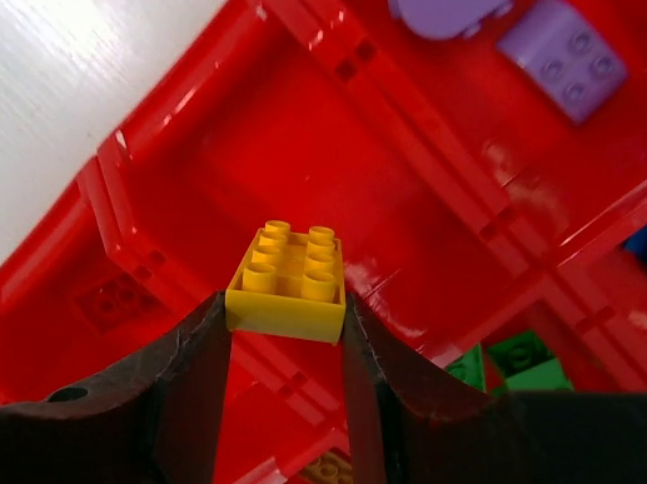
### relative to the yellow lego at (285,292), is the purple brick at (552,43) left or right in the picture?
right

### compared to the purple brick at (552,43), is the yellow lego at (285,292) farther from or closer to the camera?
closer

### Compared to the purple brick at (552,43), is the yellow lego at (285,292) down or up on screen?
down

